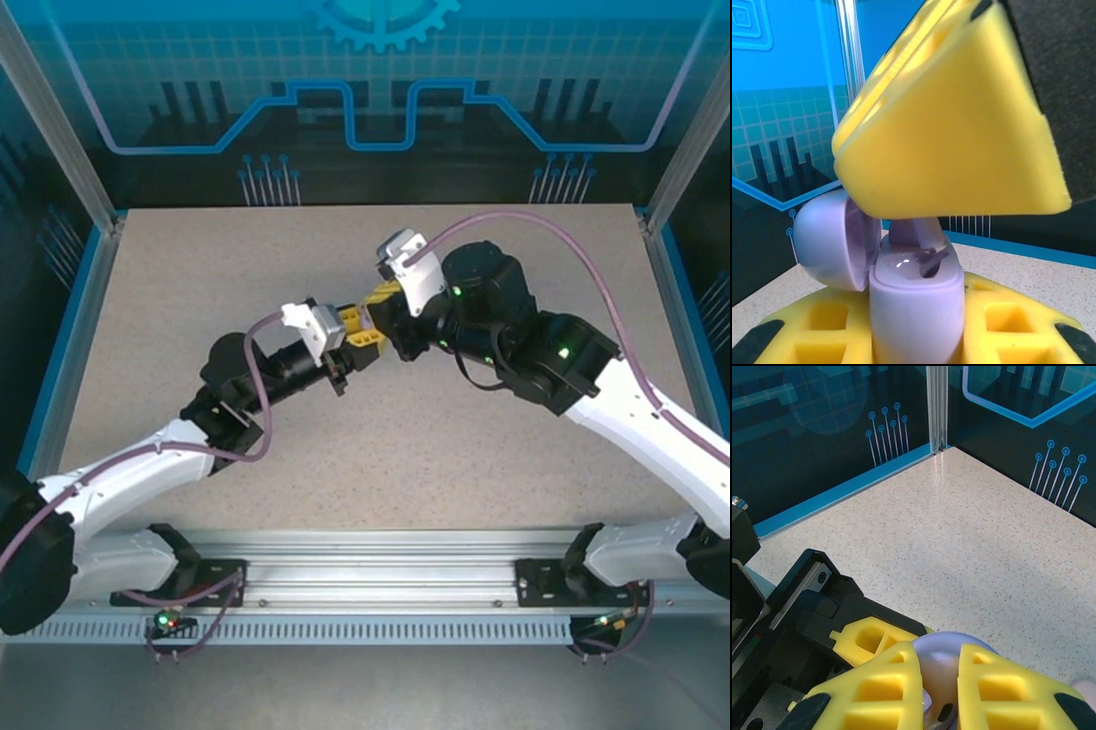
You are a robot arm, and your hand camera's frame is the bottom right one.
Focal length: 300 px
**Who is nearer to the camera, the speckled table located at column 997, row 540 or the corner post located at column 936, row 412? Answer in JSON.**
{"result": "speckled table"}

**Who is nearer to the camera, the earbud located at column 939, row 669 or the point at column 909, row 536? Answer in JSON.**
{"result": "earbud located at column 939, row 669"}

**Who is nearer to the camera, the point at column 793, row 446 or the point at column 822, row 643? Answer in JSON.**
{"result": "point at column 822, row 643"}

